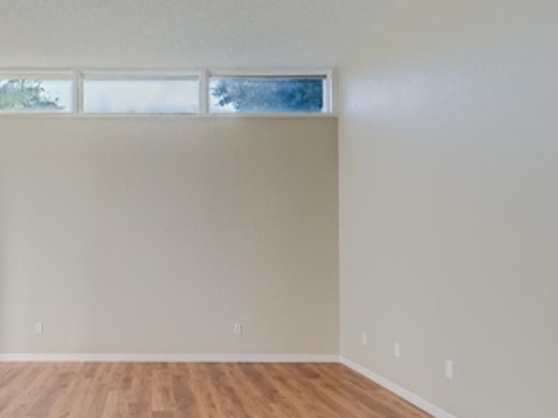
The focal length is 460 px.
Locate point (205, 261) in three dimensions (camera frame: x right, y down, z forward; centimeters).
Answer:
(-86, 60, 509)

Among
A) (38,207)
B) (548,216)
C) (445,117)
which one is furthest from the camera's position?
(38,207)

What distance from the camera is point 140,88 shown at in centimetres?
521

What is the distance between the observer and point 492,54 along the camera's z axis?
9.87 feet

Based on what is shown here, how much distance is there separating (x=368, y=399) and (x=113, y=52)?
4060 mm

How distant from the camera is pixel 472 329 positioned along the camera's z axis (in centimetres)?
296

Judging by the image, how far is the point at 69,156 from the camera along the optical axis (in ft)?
16.4

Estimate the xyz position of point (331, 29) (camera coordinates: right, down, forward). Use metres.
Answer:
(0.43, -1.60, 4.50)

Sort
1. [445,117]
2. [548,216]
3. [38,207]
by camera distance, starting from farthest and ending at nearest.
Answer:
1. [38,207]
2. [445,117]
3. [548,216]

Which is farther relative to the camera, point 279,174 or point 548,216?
point 279,174

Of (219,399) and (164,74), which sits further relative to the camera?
(164,74)

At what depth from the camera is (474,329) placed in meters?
2.95

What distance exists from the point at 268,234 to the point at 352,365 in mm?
1681

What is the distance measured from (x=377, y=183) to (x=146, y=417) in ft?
9.28

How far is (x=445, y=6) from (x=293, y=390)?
318 centimetres

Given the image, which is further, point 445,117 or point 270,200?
point 270,200

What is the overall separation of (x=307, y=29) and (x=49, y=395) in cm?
394

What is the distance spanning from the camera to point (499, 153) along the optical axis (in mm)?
2882

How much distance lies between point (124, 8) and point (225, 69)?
154 centimetres

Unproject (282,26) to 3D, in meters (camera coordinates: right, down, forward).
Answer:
(-0.01, -1.60, 4.36)

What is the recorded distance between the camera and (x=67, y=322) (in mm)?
4783

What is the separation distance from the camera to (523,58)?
278 centimetres

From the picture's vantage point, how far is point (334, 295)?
5205mm
